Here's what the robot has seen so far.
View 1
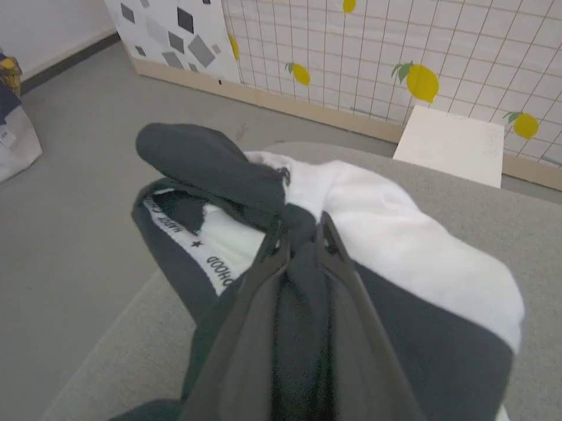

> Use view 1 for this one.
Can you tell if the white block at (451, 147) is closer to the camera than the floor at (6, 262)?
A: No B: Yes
B
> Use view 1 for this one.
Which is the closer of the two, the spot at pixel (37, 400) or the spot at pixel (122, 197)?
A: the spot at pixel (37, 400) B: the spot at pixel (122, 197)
A
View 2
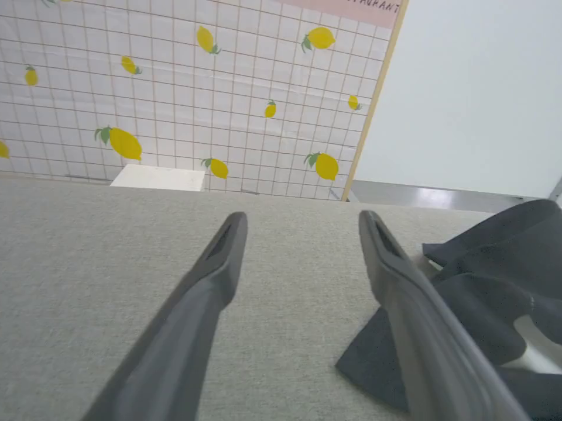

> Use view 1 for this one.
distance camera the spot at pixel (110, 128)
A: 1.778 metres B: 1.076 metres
B
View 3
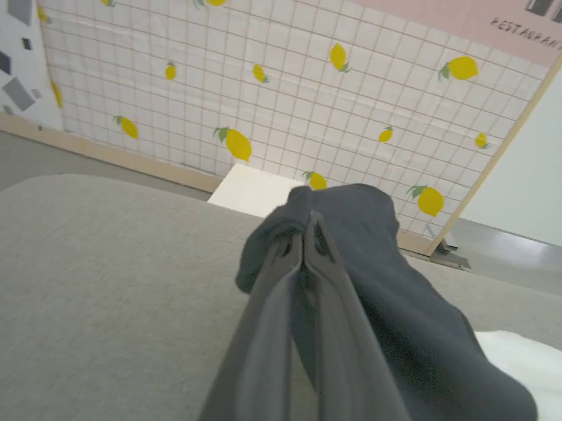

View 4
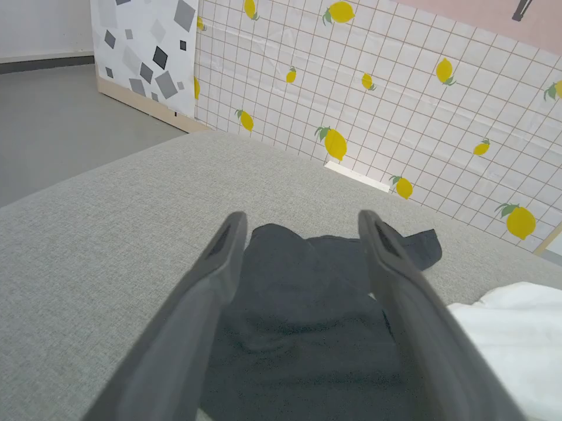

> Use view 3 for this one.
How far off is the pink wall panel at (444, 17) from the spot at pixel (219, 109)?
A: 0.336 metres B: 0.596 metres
B
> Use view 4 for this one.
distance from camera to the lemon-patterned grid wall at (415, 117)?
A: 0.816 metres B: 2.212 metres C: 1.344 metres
A
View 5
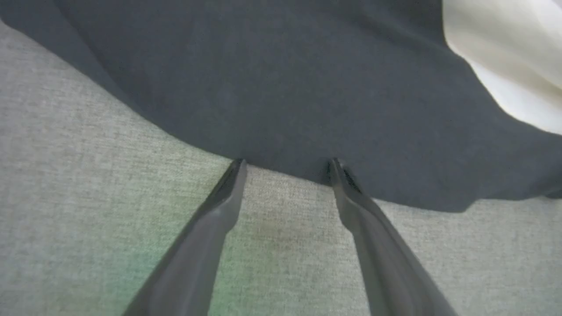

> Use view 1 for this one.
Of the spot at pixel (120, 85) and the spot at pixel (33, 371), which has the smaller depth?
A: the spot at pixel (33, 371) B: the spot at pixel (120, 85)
A
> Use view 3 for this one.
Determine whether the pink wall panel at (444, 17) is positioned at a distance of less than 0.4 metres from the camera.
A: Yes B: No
B
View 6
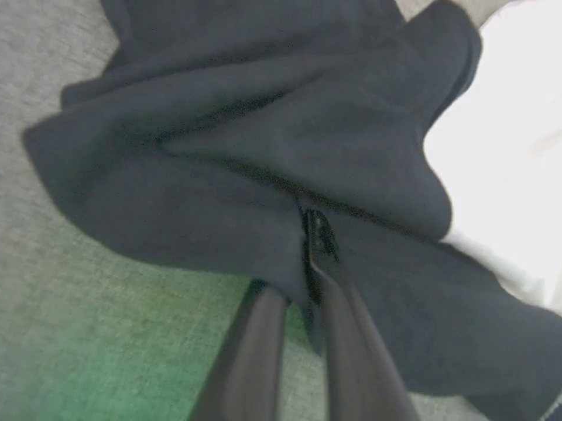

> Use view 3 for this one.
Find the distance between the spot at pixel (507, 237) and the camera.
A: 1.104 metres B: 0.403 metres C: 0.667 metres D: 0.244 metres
A
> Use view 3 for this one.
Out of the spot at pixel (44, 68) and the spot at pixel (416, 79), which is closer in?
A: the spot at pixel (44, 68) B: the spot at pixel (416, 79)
B
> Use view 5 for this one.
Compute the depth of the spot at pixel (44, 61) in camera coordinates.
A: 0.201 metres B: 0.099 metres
B
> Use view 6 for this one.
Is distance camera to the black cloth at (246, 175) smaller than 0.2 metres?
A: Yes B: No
A
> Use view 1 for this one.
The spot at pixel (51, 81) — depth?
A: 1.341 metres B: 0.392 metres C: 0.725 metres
A
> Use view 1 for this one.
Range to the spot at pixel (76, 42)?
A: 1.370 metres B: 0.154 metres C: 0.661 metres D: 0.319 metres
A
